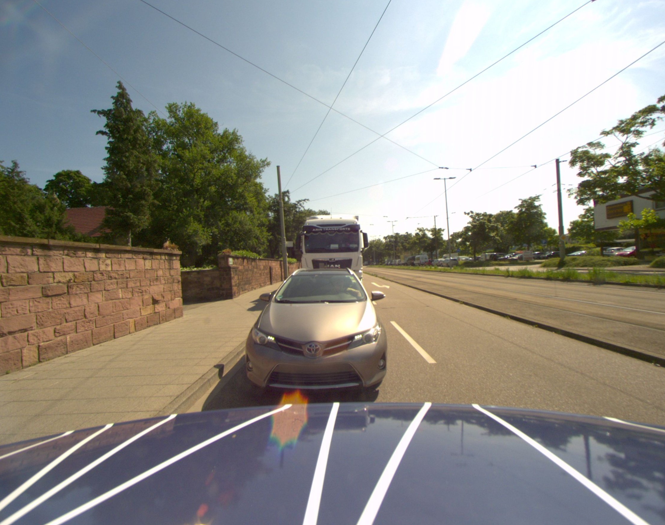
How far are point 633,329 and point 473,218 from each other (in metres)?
44.5

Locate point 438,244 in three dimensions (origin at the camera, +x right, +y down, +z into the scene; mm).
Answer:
(24767, -4147, 62892)

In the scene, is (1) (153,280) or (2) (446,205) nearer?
(1) (153,280)

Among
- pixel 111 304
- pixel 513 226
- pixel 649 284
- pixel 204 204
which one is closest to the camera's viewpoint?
pixel 111 304

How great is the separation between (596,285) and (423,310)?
8.65 metres

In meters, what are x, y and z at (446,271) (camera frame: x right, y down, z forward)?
(11.83, 0.95, 27.91)

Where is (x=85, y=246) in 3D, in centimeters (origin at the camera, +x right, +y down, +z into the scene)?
(-1849, -114, 2068)

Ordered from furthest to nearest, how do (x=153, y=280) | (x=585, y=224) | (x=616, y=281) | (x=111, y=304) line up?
(x=585, y=224), (x=616, y=281), (x=153, y=280), (x=111, y=304)

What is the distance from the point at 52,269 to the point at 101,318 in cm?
129

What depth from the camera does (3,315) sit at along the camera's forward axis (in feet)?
12.7

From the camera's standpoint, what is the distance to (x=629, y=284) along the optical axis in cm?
1028

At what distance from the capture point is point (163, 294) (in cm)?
733

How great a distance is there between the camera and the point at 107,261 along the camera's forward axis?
5.66 m

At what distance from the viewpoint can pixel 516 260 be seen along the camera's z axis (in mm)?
42487

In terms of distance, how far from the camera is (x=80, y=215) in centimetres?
4010

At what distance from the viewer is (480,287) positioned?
1411 centimetres

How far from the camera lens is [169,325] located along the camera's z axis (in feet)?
24.5

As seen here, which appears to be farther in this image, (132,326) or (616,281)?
(616,281)

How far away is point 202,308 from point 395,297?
840 cm

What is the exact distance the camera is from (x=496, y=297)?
1051 centimetres

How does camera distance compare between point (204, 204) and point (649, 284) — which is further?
point (204, 204)

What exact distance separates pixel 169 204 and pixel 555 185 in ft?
123

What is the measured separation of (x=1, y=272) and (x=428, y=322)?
8161 millimetres
